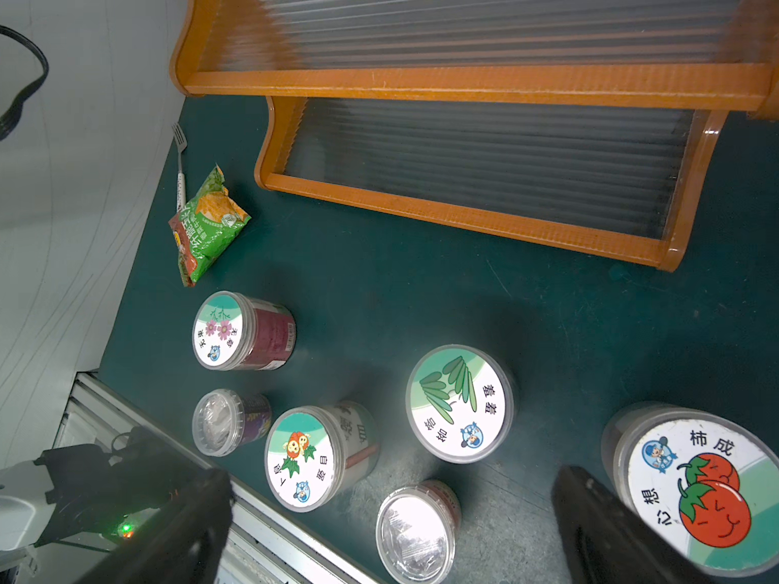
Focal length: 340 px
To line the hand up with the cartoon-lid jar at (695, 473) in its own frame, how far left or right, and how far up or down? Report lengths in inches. Right by 7.3 inches and down by 3.7 inches
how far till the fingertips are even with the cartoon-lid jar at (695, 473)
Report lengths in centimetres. Roughly 7.8 centimetres
